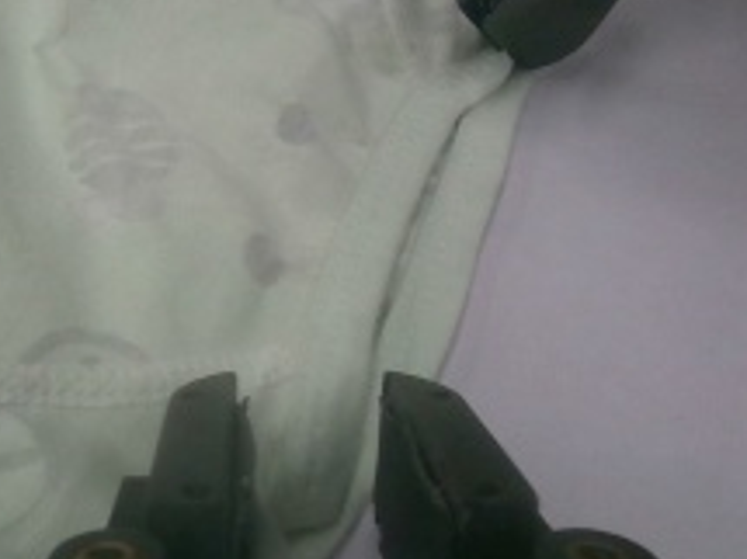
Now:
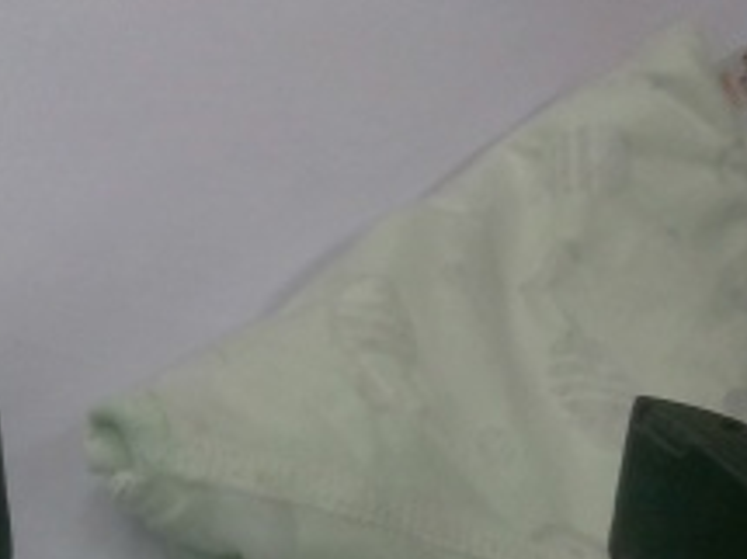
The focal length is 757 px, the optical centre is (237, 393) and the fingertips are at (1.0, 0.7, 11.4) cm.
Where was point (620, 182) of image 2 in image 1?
out of view
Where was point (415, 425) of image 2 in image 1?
out of view
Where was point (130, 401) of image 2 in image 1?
out of view
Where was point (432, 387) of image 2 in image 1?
out of view
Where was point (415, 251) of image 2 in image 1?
out of view
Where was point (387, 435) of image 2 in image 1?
out of view
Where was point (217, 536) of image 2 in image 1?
out of view
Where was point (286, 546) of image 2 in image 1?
out of view
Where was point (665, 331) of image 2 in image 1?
[205, 60]
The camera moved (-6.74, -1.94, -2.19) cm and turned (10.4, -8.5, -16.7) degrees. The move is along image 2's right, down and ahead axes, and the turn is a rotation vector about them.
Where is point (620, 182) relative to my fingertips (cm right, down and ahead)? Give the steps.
Same point in image 1: out of view, so can't triangulate
Depth ≈ 21.2 cm
Right of the camera = (x - centre x) × depth / focal length = (620 - 237) × 21.2 / 757 = 10.7 cm
Down from the camera = (y - centre y) × depth / focal length = (182 - 393) × 21.2 / 757 = -5.9 cm
Offset = (right, down, depth) - fingertips = (10.7, -5.9, 21.2) - (1.0, 0.7, 11.4) = (9.7, -6.6, 9.8) cm
Would the fingertips close on that exact spot? no
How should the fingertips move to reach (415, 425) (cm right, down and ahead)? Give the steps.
Same point in image 1: out of view, so can't triangulate
Depth ≈ 15.5 cm
Right of the camera = (x - centre x) × depth / focal length = (415 - 237) × 15.5 / 757 = 3.6 cm
Down from the camera = (y - centre y) × depth / focal length = (425 - 393) × 15.5 / 757 = 0.7 cm
Offset = (right, down, depth) - fingertips = (3.6, 0.7, 15.5) - (1.0, 0.7, 11.4) = (2.6, 0.0, 4.1) cm
Would the fingertips close on that exact spot? no
